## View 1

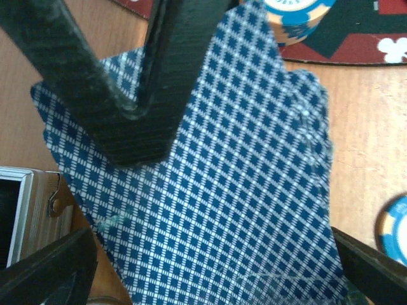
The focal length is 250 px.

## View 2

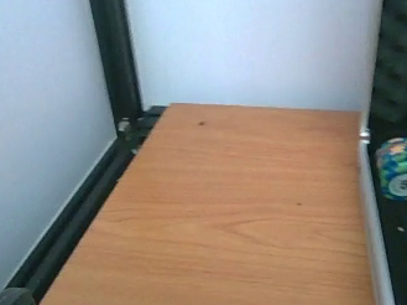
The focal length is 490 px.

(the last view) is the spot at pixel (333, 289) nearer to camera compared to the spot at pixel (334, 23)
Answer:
yes
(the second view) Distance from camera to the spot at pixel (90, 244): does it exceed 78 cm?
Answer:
no
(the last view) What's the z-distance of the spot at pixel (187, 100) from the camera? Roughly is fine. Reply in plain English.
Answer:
The image puts the spot at pixel (187, 100) at a depth of 57 cm.
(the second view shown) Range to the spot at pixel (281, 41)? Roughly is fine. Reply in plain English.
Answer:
The distance between the lens and the spot at pixel (281, 41) is 50 cm.
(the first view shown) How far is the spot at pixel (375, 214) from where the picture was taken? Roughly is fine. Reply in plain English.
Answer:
In camera coordinates, the spot at pixel (375, 214) has a depth of 11 cm.
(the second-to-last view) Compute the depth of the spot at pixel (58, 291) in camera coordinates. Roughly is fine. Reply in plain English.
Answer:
The distance from the camera to the spot at pixel (58, 291) comes out to 8 cm.
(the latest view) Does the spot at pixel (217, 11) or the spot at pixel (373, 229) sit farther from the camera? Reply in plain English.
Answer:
Of the spot at pixel (217, 11) and the spot at pixel (373, 229), the one sitting further away is the spot at pixel (217, 11).
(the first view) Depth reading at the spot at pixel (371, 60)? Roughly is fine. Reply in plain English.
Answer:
Measured from the camera, the spot at pixel (371, 60) is 11 cm away.
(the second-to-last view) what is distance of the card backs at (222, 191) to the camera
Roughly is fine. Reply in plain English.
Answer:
As far as I can tell, the card backs at (222, 191) are 7 cm from the camera.
